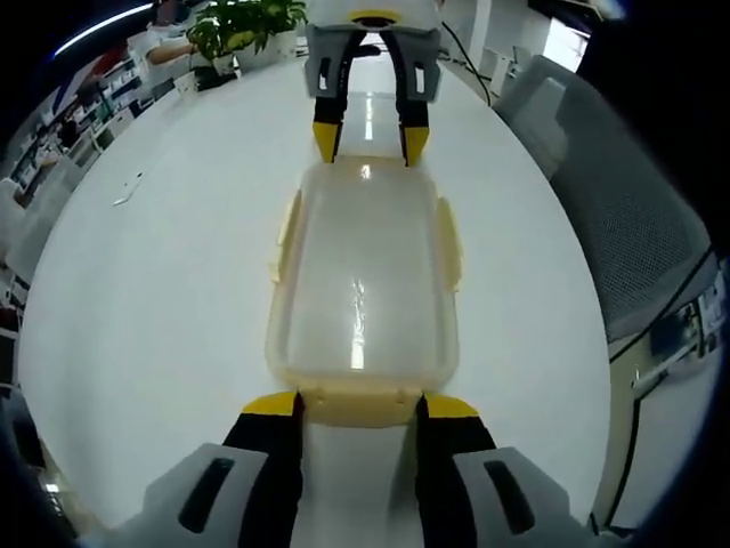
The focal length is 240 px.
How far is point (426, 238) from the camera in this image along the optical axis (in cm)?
16.4

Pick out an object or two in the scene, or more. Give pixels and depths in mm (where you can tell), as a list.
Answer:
- yellow end latch (361,400): 115 mm
- potted plant (245,21)
- clear plastic container (363,274)
- grey mesh chair (622,206)
- white table (148,285)

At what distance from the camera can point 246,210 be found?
18.1cm

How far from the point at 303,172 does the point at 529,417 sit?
0.859 ft

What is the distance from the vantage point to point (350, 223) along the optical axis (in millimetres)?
168

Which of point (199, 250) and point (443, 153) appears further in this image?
point (443, 153)

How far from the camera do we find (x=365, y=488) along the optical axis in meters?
0.099

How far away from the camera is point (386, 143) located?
222mm

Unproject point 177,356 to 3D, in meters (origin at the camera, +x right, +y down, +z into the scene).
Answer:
(-0.128, 0.052, 0.127)

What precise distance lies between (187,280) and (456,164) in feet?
0.879

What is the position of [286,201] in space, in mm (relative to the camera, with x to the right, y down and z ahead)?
(-60, -65, 181)

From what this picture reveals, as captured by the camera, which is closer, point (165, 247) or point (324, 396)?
point (324, 396)

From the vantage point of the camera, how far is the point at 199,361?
0.127m

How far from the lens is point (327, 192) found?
182 mm

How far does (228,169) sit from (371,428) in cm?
26.5

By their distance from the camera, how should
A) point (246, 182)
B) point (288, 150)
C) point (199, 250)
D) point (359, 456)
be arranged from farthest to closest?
point (288, 150) → point (246, 182) → point (199, 250) → point (359, 456)

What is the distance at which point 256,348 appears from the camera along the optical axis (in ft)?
0.436

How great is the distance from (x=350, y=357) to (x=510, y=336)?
107mm
